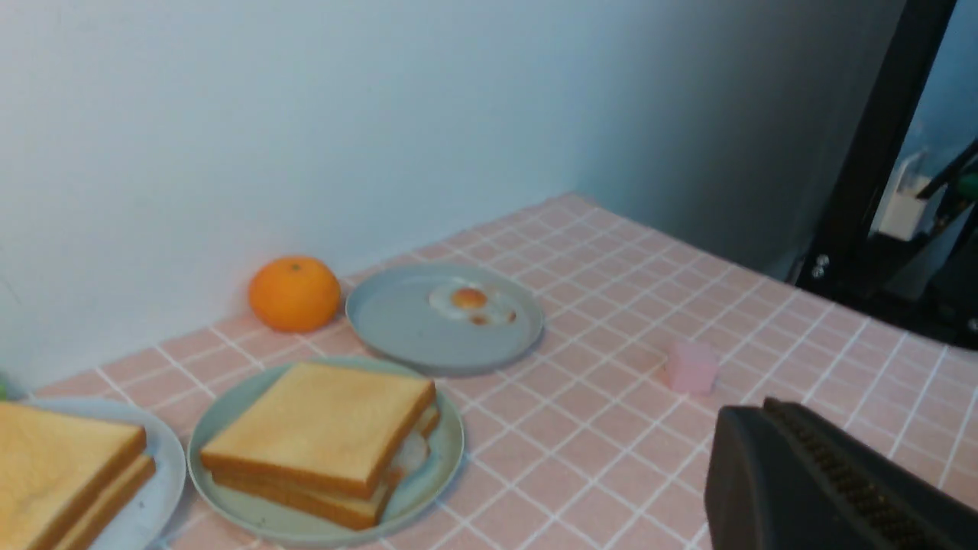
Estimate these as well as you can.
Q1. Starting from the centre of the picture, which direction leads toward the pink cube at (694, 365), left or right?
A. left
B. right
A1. B

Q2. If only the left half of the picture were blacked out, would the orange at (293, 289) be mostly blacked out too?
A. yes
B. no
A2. A

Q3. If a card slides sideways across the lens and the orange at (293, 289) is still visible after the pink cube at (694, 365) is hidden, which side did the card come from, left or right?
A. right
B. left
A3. A

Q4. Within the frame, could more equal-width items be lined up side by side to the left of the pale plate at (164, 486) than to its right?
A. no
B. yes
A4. A

